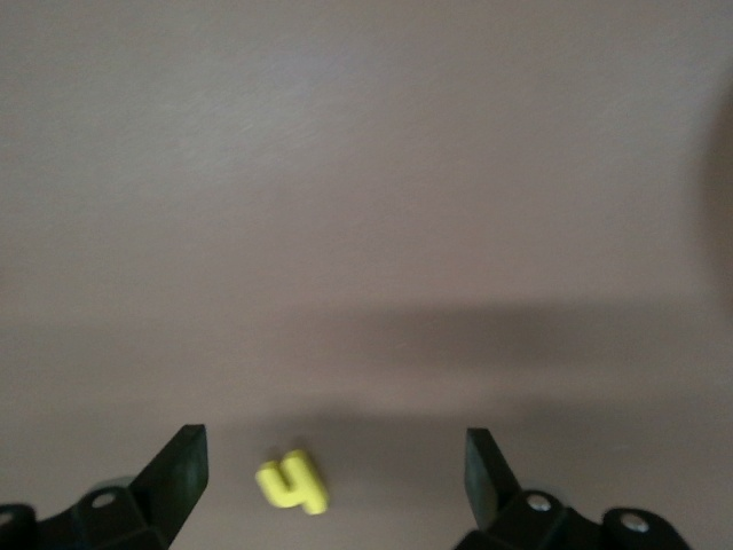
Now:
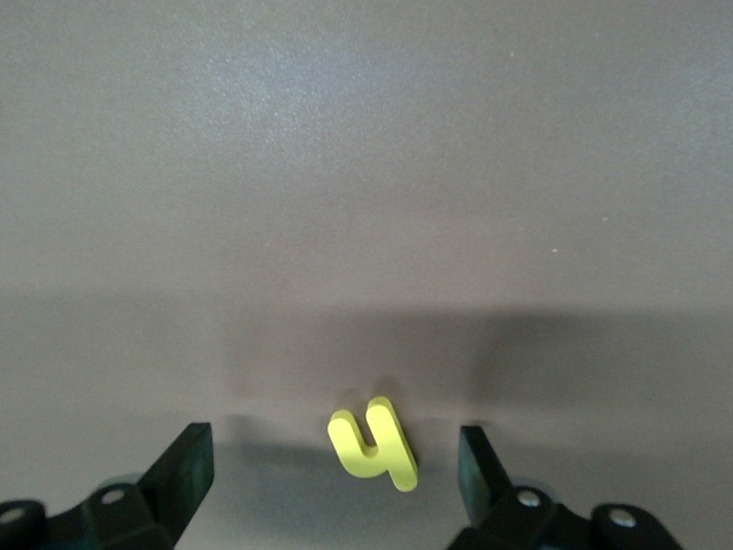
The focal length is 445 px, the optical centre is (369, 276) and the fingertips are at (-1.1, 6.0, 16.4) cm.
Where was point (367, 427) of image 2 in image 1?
[286, 473]
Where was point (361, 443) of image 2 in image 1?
[282, 484]
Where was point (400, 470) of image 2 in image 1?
[311, 500]
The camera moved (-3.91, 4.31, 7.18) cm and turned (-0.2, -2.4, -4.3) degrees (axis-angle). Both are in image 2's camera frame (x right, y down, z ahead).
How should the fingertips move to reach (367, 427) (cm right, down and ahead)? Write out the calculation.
In image 1: (286, 473)
Lens distortion: small
Without the rotation = (286, 473) rotated by (0.2, 2.4, 4.3) degrees = (291, 464)
Shift in x = 291 - 367 = -76 px
Pixels from centre = 291 - 369 = -78 px
Depth = (focal length · move right - pixels from centre · move ahead) / shift = (445 · (-3.91) - (-78) · 7.18) / (-76) = (-1739.95 - (-560.04)) / (-76) = -1179.91 / (-76) = 15.5 cm
Right of the camera = (x - centre x) · depth / focal length = (367 - 369) · 15.5 / 445 = -0.1 cm
Down from the camera = (y - centre y) · depth / focal length = (427 - 276) · 15.5 / 445 = 5.3 cm
From the fingertips = (right, down, depth) - fingertips = (-0.1, 5.3, 15.5) - (-1.1, 6.0, 16.4) = (1.0, -0.7, -0.9) cm
If I closed now, would that point be between the fingertips? yes
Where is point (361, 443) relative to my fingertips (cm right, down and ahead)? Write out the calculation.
In image 1: (282, 484)
Lens distortion: small
Without the rotation = (282, 484) rotated by (0.2, 2.4, 4.3) degrees = (286, 474)
Shift in x = 286 - 361 = -75 px
Pixels from centre = 286 - 369 = -83 px
Depth = (focal length · move right - pixels from centre · move ahead) / shift = (445 · (-3.91) - (-83) · 7.18) / (-75) = (-1739.95 - (-595.94)) / (-75) = -1144.01 / (-75) = 15.3 cm
Right of the camera = (x - centre x) · depth / focal length = (361 - 369) · 15.3 / 445 = -0.3 cm
Down from the camera = (y - centre y) · depth / focal length = (443 - 276) · 15.3 / 445 = 5.7 cm
From the fingertips = (right, down, depth) - fingertips = (-0.3, 5.7, 15.3) - (-1.1, 6.0, 16.4) = (0.8, -0.3, -1.1) cm
If I closed now, would that point be between the fingertips? yes
